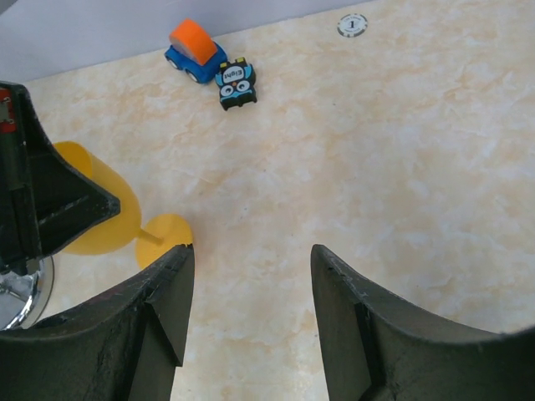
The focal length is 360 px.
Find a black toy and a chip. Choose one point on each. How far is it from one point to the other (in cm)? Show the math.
Black toy: at (236, 83), depth ≈ 49.0 cm
Chip: at (352, 25), depth ≈ 49.7 cm
Offset in the image plane ≈ 18.0 cm
Depth offset = 49.7 − 49.0 = 0.7 cm
Distance = √(offset in the image plane² + depth offset²) = √(18.0² + 0.7²) = 18.0 cm
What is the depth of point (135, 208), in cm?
32.2
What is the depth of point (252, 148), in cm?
46.9
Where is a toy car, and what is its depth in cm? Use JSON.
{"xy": [195, 48], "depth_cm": 47.5}
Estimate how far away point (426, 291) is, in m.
0.36
